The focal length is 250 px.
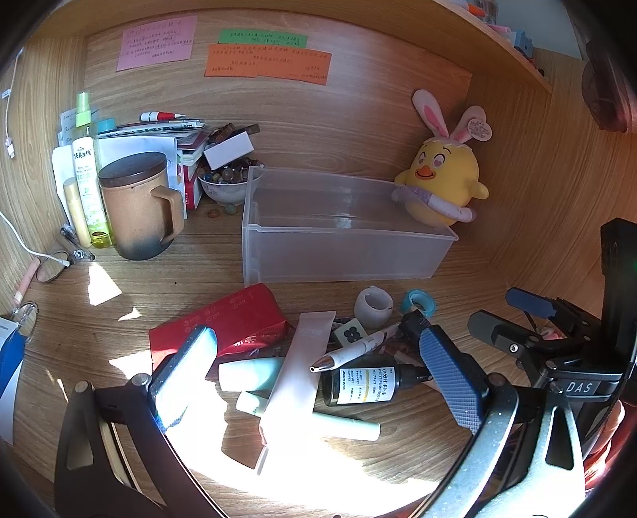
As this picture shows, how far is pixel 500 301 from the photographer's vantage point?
12.18 inches

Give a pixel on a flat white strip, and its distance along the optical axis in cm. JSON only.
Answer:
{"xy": [301, 370], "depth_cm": 16.5}

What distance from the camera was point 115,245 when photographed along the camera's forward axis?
0.26 meters

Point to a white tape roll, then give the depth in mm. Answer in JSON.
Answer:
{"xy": [373, 308], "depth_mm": 249}

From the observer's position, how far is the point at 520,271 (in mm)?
324

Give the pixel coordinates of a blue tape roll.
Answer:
(417, 303)

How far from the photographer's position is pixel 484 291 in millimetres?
321

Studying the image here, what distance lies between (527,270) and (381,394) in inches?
14.26

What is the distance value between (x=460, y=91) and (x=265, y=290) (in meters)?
0.56

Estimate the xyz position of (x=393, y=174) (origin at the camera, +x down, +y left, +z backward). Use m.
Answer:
(-0.183, -0.166, -0.500)

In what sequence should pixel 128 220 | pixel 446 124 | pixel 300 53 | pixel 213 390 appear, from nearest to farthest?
pixel 213 390, pixel 128 220, pixel 300 53, pixel 446 124

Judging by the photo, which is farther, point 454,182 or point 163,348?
point 454,182

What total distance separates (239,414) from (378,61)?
538 millimetres

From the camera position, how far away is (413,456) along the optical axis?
0.14 meters

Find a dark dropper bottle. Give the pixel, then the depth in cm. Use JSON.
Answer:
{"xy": [368, 384], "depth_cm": 15.2}

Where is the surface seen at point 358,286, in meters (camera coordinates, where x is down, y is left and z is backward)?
(0.034, -0.048, -0.288)

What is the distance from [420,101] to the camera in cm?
38.0

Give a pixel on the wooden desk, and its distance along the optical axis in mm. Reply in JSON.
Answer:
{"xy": [119, 302], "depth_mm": 197}

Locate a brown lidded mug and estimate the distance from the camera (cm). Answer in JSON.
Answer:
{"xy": [137, 205], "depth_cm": 20.4}

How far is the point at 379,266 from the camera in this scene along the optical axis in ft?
0.93

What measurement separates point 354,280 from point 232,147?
10.23 inches

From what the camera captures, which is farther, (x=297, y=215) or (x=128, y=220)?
(x=297, y=215)

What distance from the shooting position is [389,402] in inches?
6.98
